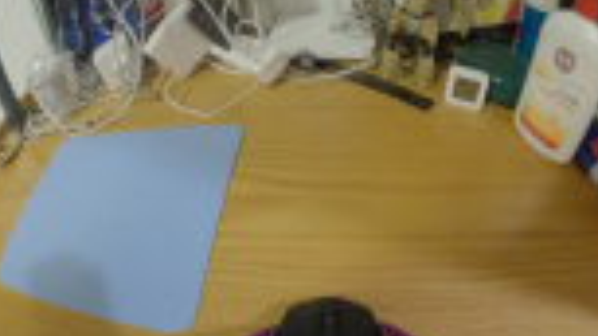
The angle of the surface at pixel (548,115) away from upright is 3 deg.
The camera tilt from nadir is 45 deg.
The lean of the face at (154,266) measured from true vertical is 90 deg.
